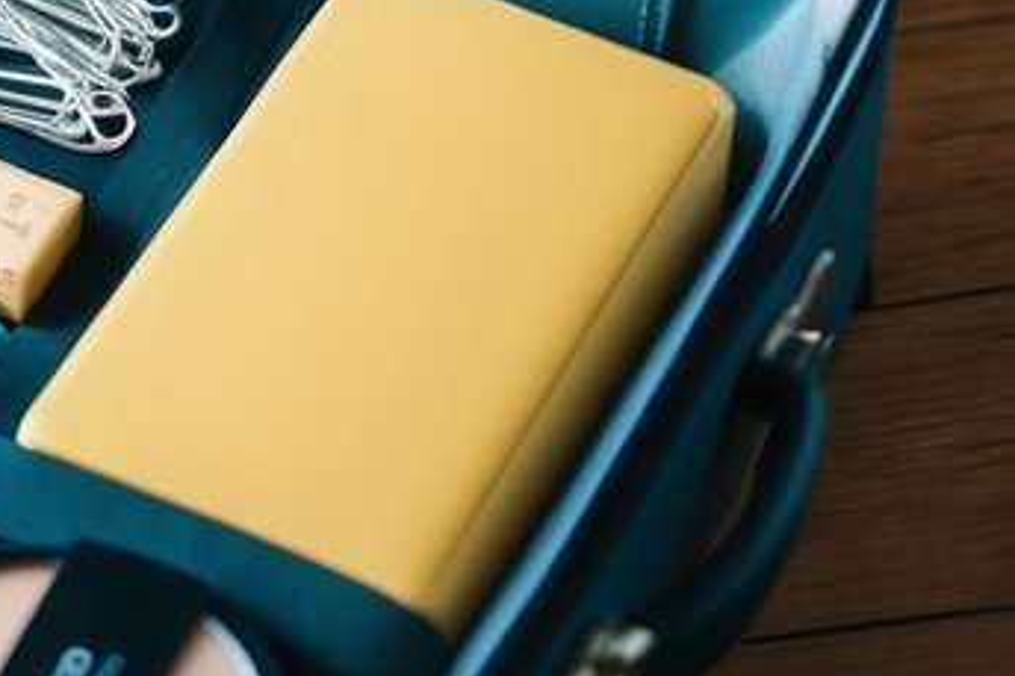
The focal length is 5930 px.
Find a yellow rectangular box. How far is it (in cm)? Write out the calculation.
Location: (402, 284)
Opposite edges: (160, 494), (647, 54)
Size in pixels = √((647 − 160)² + (494 − 54)²) = 656 px
True size ≈ 11.3 cm
Distance from the camera = focal length × true size / size in pixels = 5930 × 11.3 / 656 = 102.1 cm
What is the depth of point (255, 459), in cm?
100.5
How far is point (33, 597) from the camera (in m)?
0.99
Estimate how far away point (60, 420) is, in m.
1.01
